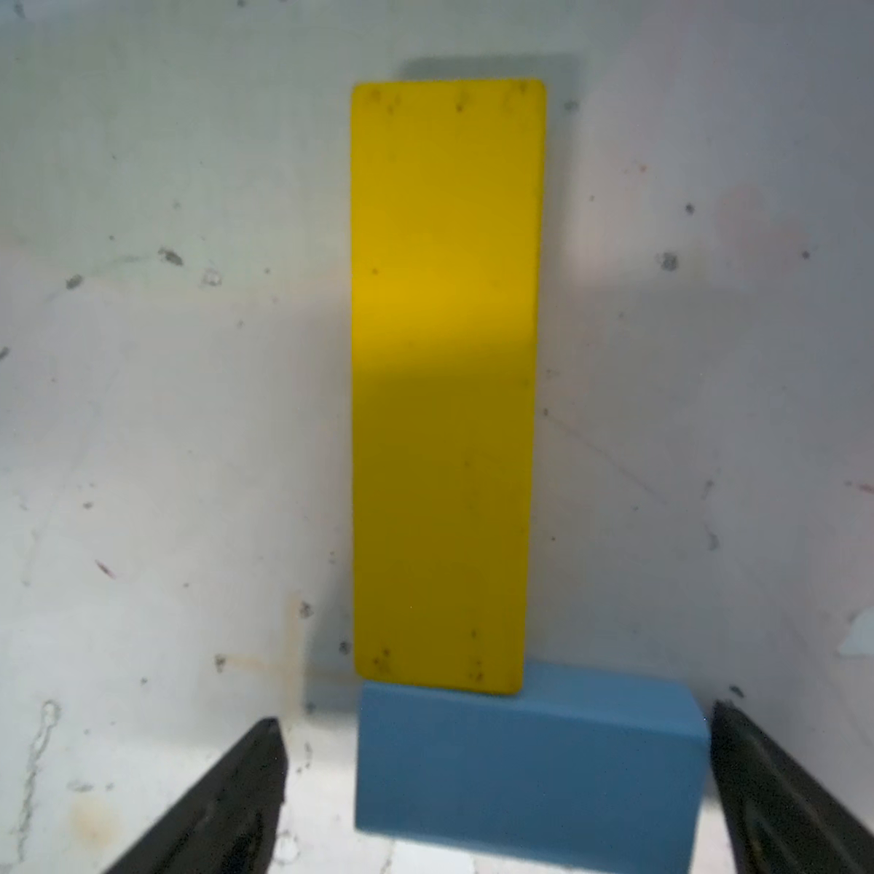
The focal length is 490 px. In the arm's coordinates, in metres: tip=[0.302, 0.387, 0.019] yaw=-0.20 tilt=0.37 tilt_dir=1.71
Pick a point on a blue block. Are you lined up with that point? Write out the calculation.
Blue block: pixel (530, 765)
Spot straight below the gripper: (484, 728)
Offset right in the picture ≈ 0.009 m
Offset up in the picture ≈ 0.003 m
Picture right, in the arm's axes = (cos(yaw), sin(yaw)) = (cos(-0.20), sin(-0.20)) = (0.980, -0.199)
Picture up, in the arm's axes = (-sin(yaw), cos(yaw)) = (0.199, 0.980)
Move = offset right × picture right + offset up × picture up = 0.009 × (0.980, -0.199) + 0.003 × (0.199, 0.980) = (0.009, 0.001) m
Target = tip + move = (0.302, 0.387) + (0.009, 0.001) = (0.311, 0.388) m
Distance to move = √(0.009² + 0.001²) = 0.009 m
Lined up (within 0.02 m)? 0.009 < 0.02, so yes
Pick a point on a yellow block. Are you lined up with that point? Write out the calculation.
Yellow block: pixel (446, 379)
Spot straight below the gripper: (484, 728)
Offset right in the picture ≈ -0.005 m
Offset up in the picture ≈ 0.062 m
Picture right, in the arm's axes = (cos(yaw), sin(yaw)) = (cos(-0.20), sin(-0.20)) = (0.980, -0.199)
Picture up, in the arm's axes = (-sin(yaw), cos(yaw)) = (0.199, 0.980)
Move = offset right × picture right + offset up × picture up = -0.005 × (0.980, -0.199) + 0.062 × (0.199, 0.980) = (0.007, 0.062) m
Target = tip + move = (0.302, 0.387) + (0.007, 0.062) = (0.309, 0.449) m
Distance to move = √(0.007² + 0.062²) = 0.062 m
Lined up (within 0.02 m)? 0.062 ≥ 0.02, so no
